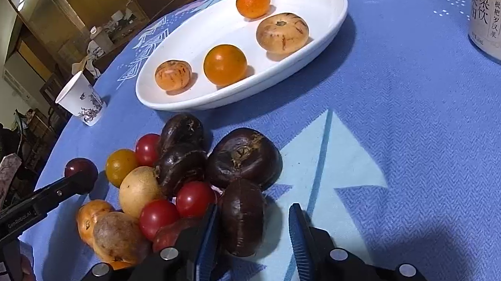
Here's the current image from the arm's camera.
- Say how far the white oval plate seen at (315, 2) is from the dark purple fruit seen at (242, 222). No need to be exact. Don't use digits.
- ten inches
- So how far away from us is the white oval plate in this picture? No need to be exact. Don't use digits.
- nine inches
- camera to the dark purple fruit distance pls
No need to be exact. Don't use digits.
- four inches
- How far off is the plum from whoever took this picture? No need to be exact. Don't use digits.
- eight inches
